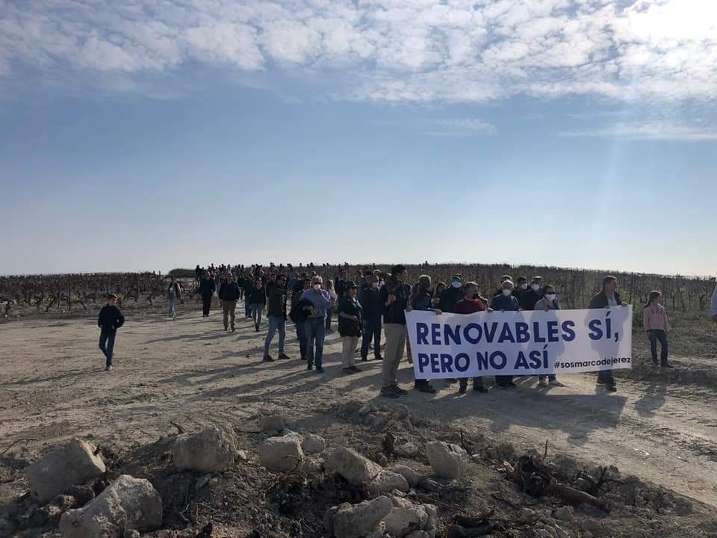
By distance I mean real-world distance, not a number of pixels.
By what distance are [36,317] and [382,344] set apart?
1851 cm

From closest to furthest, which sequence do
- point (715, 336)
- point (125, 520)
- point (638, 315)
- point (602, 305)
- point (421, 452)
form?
point (125, 520) → point (421, 452) → point (602, 305) → point (715, 336) → point (638, 315)

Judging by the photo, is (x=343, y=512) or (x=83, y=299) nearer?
(x=343, y=512)

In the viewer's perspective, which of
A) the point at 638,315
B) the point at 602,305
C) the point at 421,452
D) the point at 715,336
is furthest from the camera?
the point at 638,315

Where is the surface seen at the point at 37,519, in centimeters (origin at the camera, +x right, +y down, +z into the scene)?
(-267, 208, 452)

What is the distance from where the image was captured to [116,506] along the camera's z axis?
4.18 meters

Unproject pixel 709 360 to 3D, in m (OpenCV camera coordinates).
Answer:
(8.07, 2.10, 12.48)

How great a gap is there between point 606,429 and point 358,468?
4392 millimetres

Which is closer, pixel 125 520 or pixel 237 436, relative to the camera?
pixel 125 520

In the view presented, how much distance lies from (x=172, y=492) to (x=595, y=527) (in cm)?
368

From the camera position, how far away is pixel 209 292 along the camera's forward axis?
72.6ft

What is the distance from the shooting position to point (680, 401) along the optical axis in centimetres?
925

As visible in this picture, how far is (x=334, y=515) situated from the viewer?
441 centimetres

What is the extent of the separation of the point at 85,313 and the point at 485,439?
25.4 metres

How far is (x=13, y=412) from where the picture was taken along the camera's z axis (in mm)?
8406

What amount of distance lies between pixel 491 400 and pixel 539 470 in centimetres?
365

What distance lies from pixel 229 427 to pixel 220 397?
3771 mm

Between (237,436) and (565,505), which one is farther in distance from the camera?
(237,436)

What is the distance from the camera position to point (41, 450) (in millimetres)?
6523

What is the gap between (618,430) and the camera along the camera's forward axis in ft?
24.6

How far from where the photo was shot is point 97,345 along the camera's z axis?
15.9 metres

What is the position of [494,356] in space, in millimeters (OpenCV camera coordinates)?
(2466, 1587, 9836)

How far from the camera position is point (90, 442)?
6609mm
